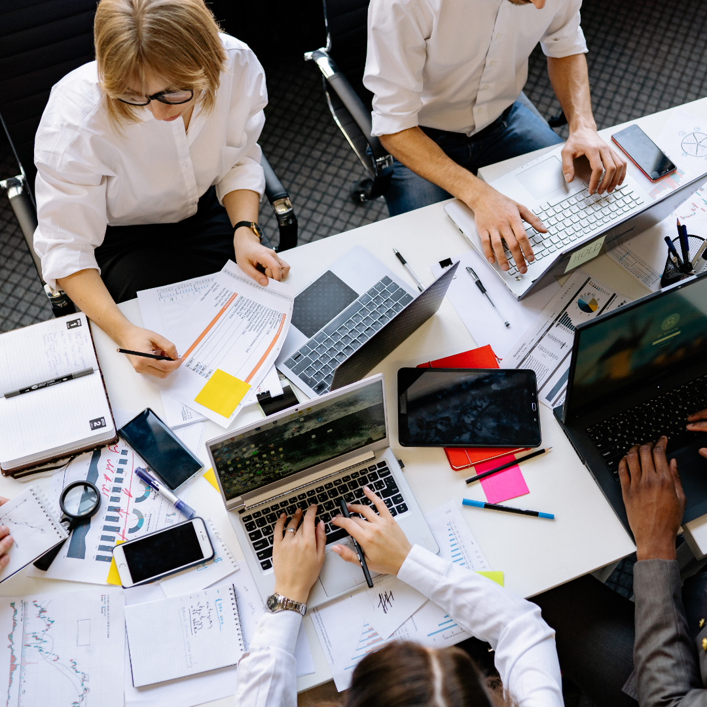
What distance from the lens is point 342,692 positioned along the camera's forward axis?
43.2 inches

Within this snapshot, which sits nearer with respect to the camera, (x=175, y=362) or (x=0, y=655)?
(x=0, y=655)

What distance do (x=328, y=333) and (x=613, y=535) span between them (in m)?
0.70

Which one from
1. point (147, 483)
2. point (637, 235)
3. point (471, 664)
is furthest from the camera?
point (637, 235)

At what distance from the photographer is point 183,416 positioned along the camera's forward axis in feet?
4.23

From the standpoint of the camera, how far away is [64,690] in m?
1.07

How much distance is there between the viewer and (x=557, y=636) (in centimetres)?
132

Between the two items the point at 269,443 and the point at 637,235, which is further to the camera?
the point at 637,235

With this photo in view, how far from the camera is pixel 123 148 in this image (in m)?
1.34

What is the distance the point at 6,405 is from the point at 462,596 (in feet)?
3.14

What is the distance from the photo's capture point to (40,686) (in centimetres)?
107

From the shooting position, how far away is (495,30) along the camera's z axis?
5.07ft

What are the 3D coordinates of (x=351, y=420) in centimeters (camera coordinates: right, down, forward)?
(0, 12, 115)

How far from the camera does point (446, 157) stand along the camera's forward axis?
1.62 m

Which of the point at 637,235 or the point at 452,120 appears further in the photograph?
the point at 452,120

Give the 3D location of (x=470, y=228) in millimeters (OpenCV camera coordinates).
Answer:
(283, -302, 1507)

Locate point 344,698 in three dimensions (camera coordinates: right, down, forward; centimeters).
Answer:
(-2, 57, 104)

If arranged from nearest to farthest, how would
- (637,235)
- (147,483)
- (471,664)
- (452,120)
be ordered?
1. (471,664)
2. (147,483)
3. (637,235)
4. (452,120)

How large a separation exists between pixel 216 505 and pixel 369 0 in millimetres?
1348

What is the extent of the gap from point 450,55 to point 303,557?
1.25m

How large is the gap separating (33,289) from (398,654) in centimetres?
191

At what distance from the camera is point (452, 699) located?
92 centimetres

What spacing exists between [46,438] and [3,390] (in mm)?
155
